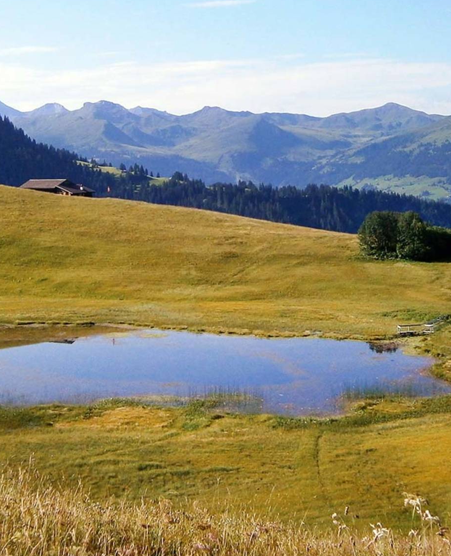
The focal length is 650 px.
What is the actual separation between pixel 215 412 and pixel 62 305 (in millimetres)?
39714

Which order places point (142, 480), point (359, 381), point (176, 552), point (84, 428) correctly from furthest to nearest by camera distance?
point (359, 381) → point (84, 428) → point (142, 480) → point (176, 552)

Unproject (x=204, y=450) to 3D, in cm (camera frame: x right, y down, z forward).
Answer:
(-109, 885, 3348)

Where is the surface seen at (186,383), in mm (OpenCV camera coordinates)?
(-2879, 7803, 48091)

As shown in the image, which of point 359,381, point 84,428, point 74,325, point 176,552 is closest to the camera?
point 176,552

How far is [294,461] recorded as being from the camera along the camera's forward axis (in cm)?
3217

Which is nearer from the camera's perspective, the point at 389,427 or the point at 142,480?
the point at 142,480

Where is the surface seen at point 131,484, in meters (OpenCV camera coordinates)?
(-4.09, 9.00, 28.46)

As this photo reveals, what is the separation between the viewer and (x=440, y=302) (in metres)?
76.7

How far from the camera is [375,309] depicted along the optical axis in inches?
2935

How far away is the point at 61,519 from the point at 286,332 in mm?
56959

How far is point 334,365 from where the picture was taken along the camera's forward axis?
53.2m

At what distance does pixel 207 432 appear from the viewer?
121 ft

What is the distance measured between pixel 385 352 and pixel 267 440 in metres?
25.1

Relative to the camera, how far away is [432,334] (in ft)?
208

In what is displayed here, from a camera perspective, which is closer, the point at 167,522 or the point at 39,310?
the point at 167,522

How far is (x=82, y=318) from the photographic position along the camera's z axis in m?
69.6

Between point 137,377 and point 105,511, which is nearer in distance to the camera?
point 105,511

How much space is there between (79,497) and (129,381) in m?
37.9

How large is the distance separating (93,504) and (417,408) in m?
35.6

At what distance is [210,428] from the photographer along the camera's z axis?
124 ft

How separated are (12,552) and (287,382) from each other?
4201cm

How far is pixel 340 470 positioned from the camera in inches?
1215
